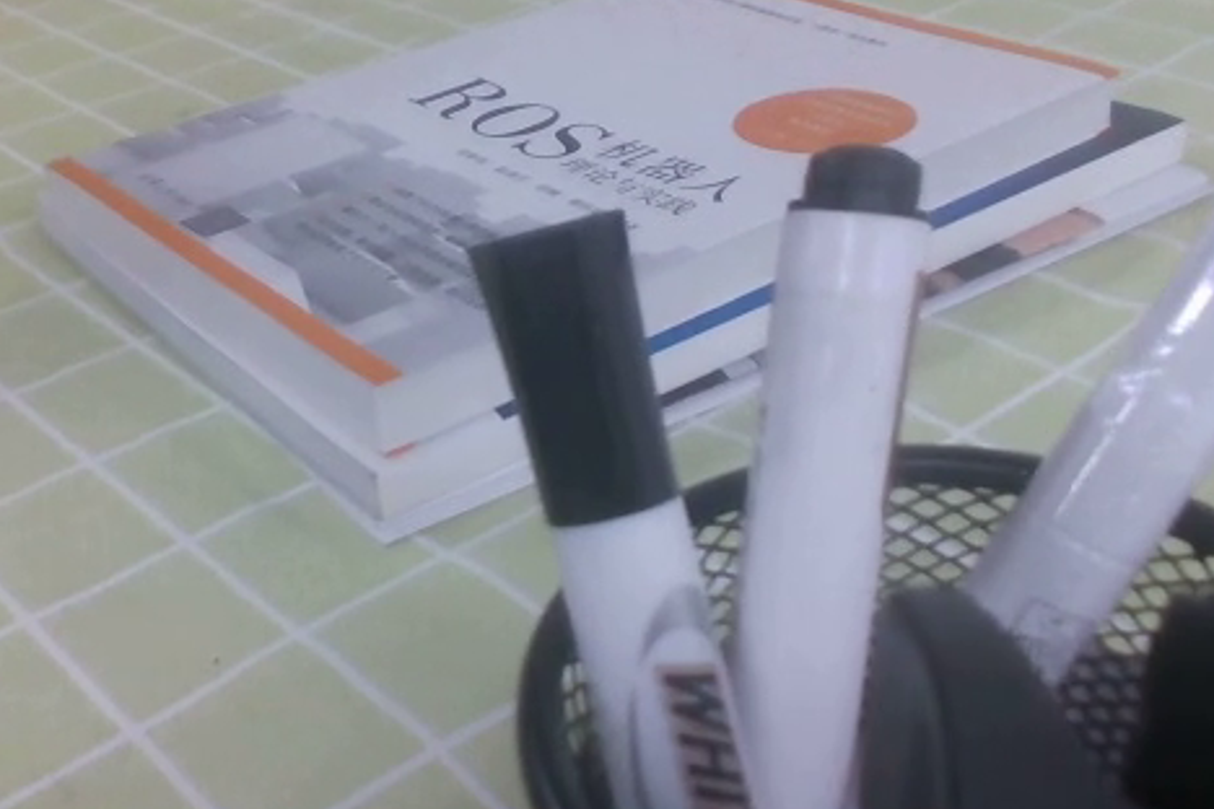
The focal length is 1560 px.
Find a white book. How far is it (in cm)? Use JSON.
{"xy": [304, 221], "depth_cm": 42.3}
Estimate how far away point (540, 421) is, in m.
0.16
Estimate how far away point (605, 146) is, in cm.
45.0
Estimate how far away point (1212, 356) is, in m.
0.16
